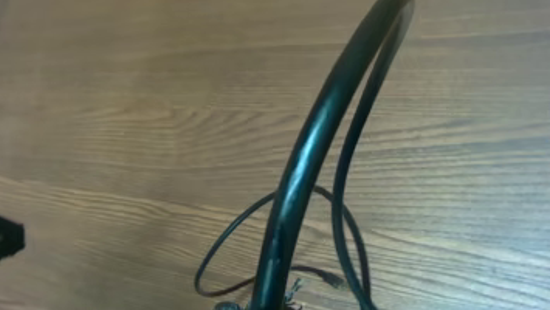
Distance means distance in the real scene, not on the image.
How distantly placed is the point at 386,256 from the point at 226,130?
0.812ft

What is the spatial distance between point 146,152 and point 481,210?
0.414 m

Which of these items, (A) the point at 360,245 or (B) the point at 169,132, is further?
(B) the point at 169,132

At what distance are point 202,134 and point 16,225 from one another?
0.353 m

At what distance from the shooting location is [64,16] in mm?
847

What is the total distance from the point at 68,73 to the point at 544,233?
2.269 ft

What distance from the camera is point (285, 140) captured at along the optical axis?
579 millimetres

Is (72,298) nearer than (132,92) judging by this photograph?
Yes

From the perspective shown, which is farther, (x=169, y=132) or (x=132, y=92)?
(x=132, y=92)

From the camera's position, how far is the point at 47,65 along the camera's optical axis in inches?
32.35

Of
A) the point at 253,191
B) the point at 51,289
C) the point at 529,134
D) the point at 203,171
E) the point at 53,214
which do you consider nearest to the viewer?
the point at 529,134

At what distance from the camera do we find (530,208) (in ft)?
1.470

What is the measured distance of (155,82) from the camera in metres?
0.700

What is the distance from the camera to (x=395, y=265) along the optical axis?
1.580 feet

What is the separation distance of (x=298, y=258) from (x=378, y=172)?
0.397 ft

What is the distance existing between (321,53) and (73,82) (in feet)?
1.350

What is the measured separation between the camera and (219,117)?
0.632m

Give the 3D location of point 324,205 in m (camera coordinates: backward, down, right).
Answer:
(-0.532, 0.053, 0.052)

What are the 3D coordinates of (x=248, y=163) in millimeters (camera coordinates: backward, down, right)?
(-589, 10, -31)

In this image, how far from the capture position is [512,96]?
48.7 cm

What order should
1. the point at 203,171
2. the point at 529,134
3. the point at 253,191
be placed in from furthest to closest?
the point at 203,171 > the point at 253,191 > the point at 529,134

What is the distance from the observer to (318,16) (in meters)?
0.617

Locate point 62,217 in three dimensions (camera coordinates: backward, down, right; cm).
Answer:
(-69.1, 8.7, -29.4)
